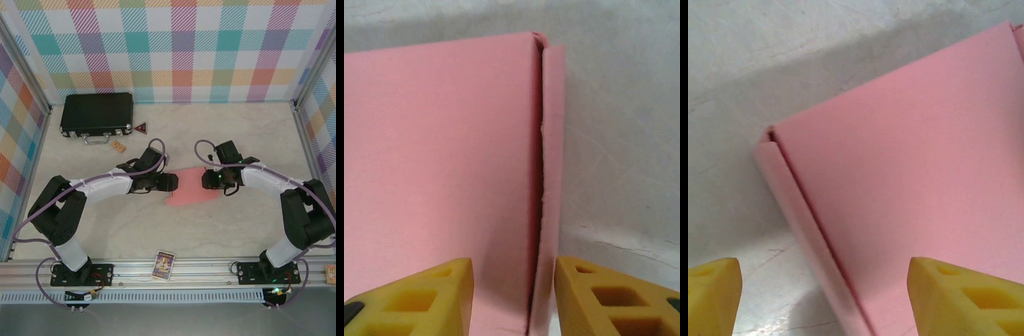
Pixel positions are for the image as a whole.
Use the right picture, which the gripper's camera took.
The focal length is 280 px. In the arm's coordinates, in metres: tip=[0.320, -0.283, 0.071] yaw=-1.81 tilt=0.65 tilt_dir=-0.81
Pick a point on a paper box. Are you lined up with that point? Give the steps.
Paper box: at (917, 182)
Where the gripper would land if it went straight down: (785, 245)
Offset right in the image ≈ 0.054 m
Offset up in the image ≈ 0.031 m
Image right, in the arm's axes = (cos(yaw), sin(yaw)) = (cos(-1.81), sin(-1.81)) = (-0.237, -0.972)
Image up, in the arm's axes = (-sin(yaw), cos(yaw)) = (0.972, -0.237)
Move = offset right × image right + offset up × image up = 0.054 × (-0.237, -0.972) + 0.031 × (0.972, -0.237) = (0.017, -0.060) m
New position = tip + move = (0.320, -0.283) + (0.017, -0.060) = (0.337, -0.343) m
Length of the move = √(0.017² + (-0.060)²) = 0.062 m
Lined up (within 0.02 m)? 0.062 ≥ 0.02, so no
